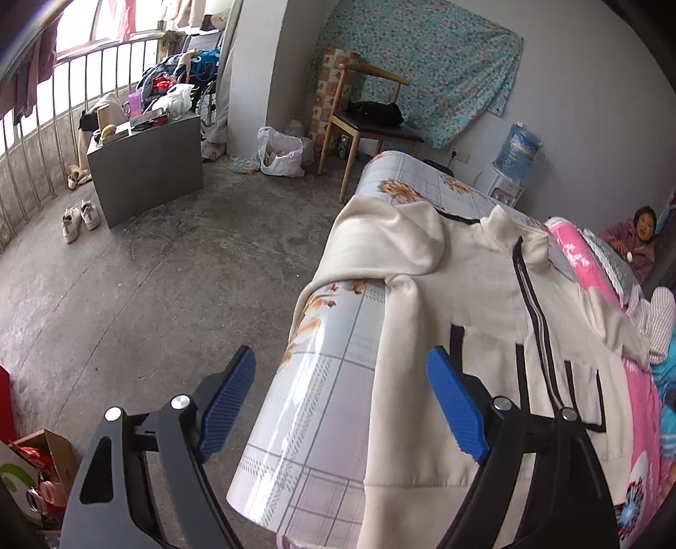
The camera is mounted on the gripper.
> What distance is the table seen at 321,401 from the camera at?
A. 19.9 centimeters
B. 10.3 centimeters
A.
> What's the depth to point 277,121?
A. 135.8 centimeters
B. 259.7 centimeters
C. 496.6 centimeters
A.
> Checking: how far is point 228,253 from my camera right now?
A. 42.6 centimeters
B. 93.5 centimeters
B.
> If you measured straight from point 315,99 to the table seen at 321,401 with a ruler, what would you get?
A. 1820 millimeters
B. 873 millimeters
A.
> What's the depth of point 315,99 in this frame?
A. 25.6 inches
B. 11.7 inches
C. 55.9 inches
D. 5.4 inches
C.
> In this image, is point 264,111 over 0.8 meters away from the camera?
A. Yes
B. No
A.
